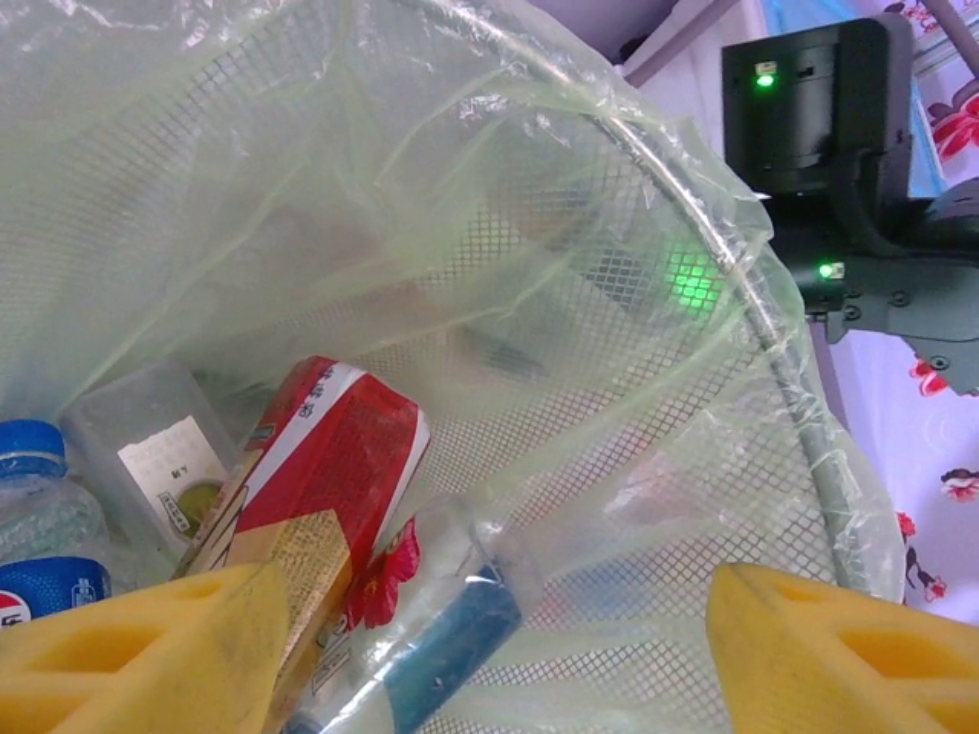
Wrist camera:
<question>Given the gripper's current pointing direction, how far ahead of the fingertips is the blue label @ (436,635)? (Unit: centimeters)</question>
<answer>About 8.3 centimeters, forward only.</answer>
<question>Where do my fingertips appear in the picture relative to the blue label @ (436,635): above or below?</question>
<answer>The fingertips appear above the blue label @ (436,635) in the picture.</answer>
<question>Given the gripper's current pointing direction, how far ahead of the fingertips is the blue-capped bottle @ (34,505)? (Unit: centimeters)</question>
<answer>About 10.3 centimeters, forward only.</answer>
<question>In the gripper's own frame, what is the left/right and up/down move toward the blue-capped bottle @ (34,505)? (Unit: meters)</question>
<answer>You'd move 0.179 meters to the left and 0.087 meters down.</answer>
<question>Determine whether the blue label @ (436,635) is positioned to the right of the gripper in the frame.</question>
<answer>no</answer>
